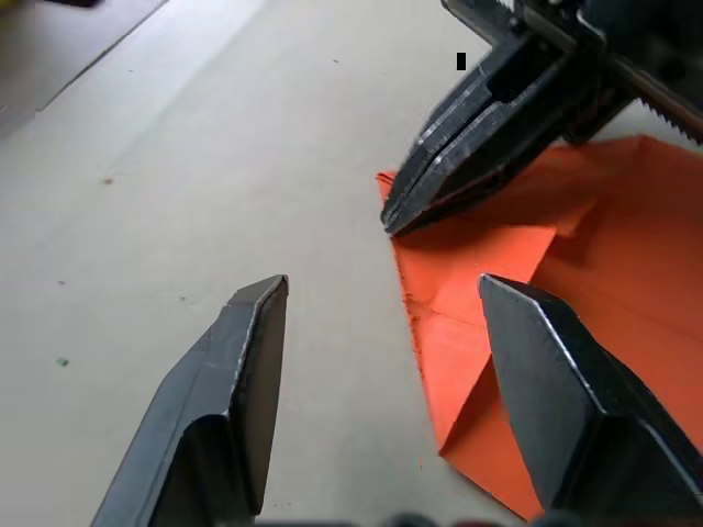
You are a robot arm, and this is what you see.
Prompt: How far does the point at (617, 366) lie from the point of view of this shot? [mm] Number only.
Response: 65

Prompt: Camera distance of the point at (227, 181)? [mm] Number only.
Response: 176

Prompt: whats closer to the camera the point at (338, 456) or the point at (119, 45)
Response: point at (338, 456)

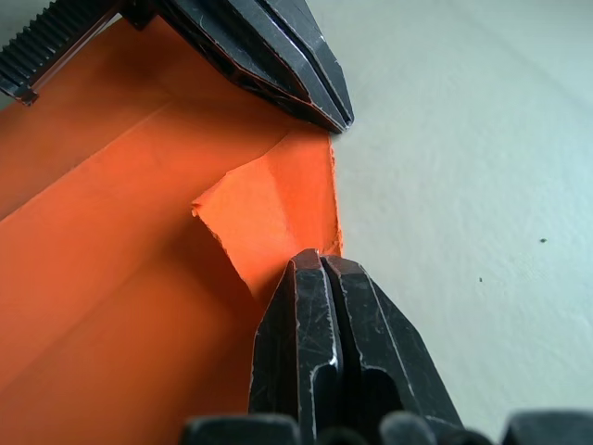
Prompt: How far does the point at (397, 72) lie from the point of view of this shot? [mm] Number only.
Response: 135

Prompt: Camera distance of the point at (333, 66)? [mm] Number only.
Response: 112

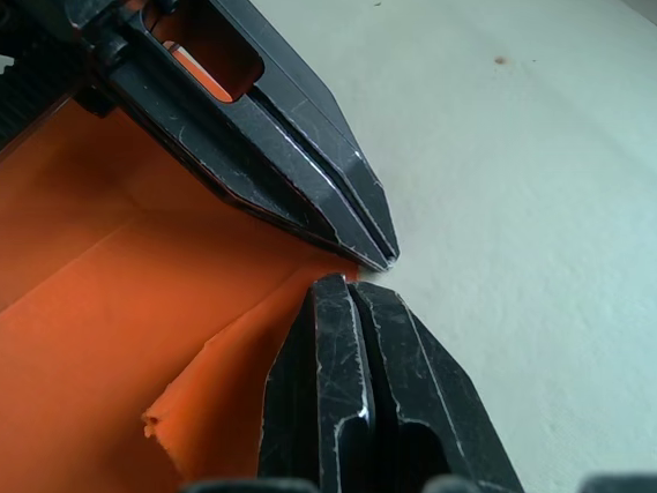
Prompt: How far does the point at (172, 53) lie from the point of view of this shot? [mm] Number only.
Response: 97

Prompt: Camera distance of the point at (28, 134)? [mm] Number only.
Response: 93

